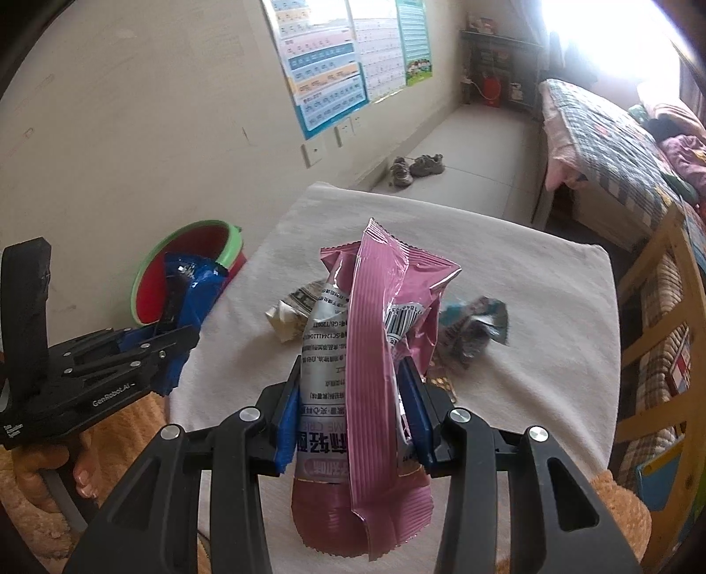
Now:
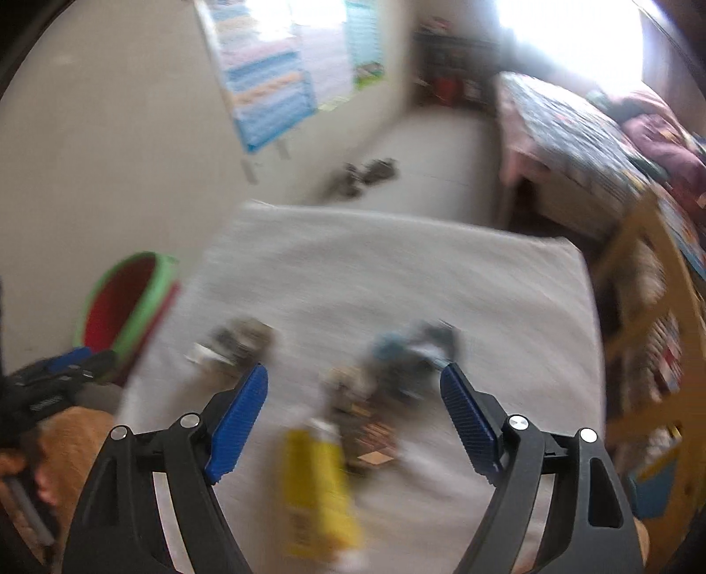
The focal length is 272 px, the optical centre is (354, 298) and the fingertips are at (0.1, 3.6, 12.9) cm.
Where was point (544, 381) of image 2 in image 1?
[572, 361]
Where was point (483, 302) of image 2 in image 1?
[525, 288]
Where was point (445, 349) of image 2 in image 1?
[497, 318]
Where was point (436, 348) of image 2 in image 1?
[489, 316]
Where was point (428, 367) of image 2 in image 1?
[481, 333]
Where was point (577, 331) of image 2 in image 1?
[602, 324]
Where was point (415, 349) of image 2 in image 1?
[472, 316]
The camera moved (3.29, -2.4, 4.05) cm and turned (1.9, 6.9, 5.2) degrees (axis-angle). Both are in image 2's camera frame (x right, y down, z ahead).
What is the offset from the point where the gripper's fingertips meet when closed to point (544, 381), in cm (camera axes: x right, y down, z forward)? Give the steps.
Same point in image 1: (572, 361)
Lens distortion: too large to triangulate
Estimated depth: about 20.4 cm
Right of the camera: about 18.2 cm
Down from the camera: about 7.9 cm
From the fingertips = (right, down, depth) - fingertips = (18.2, 7.9, 20.4) - (0.1, 3.6, 12.9) = (18.1, 4.3, 7.5) cm
Would closing now pinch that exact spot? no
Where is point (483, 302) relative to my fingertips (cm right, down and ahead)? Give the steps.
Same point in image 1: (525, 288)
Lens distortion: too large to triangulate
Estimated depth: about 26.3 cm
Right of the camera: about 13.6 cm
Down from the camera: about 0.4 cm
From the fingertips = (right, down, depth) - fingertips = (13.6, 0.4, 26.3) - (0.1, 3.6, 12.9) = (13.5, -3.2, 13.4) cm
Would closing now pinch that exact spot? no
